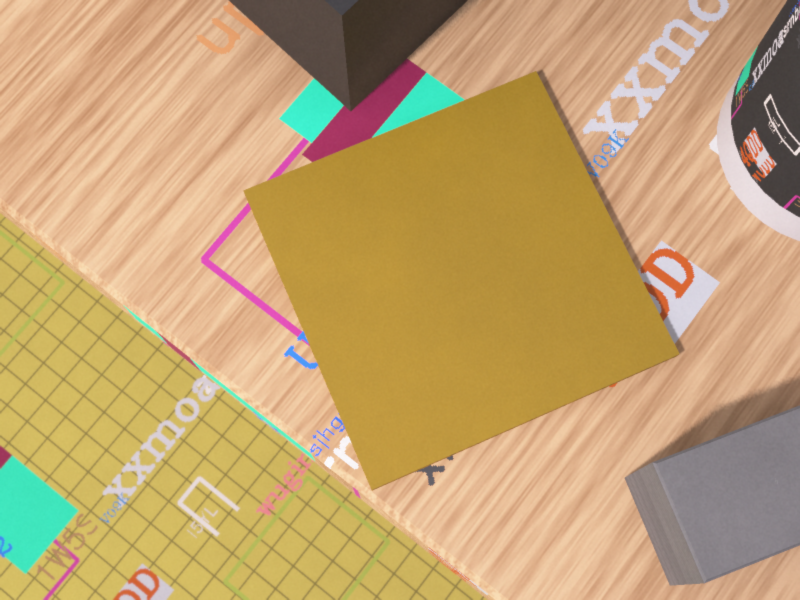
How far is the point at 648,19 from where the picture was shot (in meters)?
0.348

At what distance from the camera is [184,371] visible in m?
0.942

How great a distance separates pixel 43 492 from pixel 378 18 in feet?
2.317

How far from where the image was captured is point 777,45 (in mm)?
285

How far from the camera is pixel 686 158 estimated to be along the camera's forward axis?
33.7cm

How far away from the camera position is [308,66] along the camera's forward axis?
0.338 metres

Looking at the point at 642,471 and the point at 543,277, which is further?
the point at 543,277

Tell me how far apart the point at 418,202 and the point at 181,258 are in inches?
2.67

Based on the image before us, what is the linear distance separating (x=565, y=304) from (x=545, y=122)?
5.3cm

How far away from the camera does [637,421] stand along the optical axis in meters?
0.319

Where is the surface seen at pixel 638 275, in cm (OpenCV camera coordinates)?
(6.5, -0.7, 32.5)

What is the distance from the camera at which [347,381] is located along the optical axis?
12.52 inches

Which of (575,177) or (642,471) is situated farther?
(575,177)

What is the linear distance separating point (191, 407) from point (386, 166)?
63.5 cm

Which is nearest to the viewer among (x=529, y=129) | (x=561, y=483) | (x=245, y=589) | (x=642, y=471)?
(x=642, y=471)

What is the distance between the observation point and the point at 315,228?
1.078 ft

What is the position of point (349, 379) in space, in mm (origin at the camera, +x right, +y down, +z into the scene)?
(-14, 21, 318)
